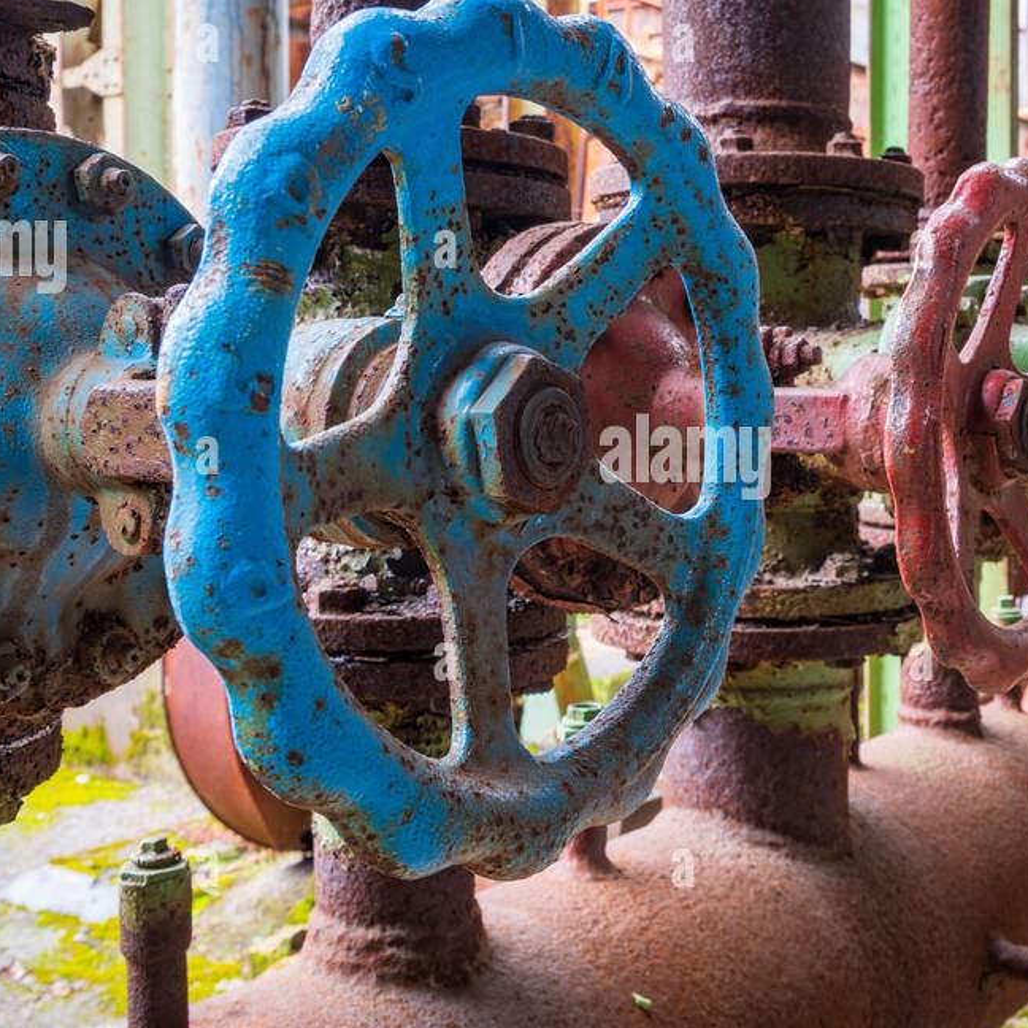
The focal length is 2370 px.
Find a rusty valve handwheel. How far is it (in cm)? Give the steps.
Position in the image: (997, 424)
Endpoints: (993, 692), (1001, 164)
Size in pixels = sqrt((1001 - 993)^2 + (692 - 164)^2) = 528 px
Real size ≈ 31.5 cm
Distance from the camera = focal length * real size / size in pixels = 2370 * 31.5 / 528 = 141.4 cm
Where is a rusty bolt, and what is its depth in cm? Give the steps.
Position in the image: (529, 432)
Endpoints: (529, 352), (532, 513)
Size in pixels = sqrt((532 - 529)^2 + (513 - 352)^2) = 161 px
Real size ≈ 7.1 cm
Distance from the camera = focal length * real size / size in pixels = 2370 * 7.1 / 161 = 104.5 cm
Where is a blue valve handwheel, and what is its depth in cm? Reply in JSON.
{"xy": [451, 430], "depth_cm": 104.0}
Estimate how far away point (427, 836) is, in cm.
102.6
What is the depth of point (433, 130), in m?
1.024
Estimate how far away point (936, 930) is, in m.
1.764
